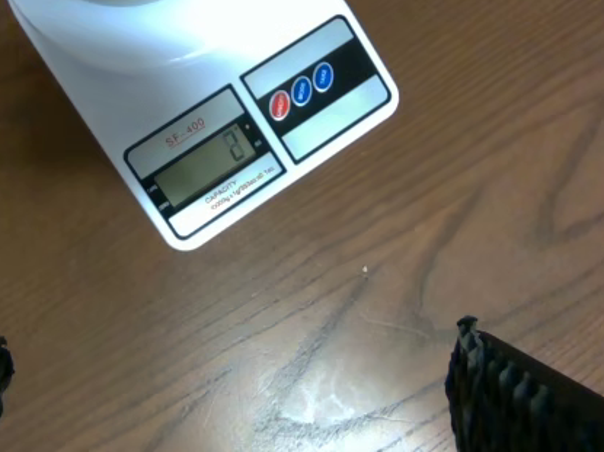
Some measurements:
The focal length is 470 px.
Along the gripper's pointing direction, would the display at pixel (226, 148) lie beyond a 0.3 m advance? No.
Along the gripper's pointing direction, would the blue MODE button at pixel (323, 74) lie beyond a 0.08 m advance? Yes.
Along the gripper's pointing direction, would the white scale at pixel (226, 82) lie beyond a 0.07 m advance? Yes.
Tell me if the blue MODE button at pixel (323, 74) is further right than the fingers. Yes.
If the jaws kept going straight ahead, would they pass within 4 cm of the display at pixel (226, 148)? Yes.
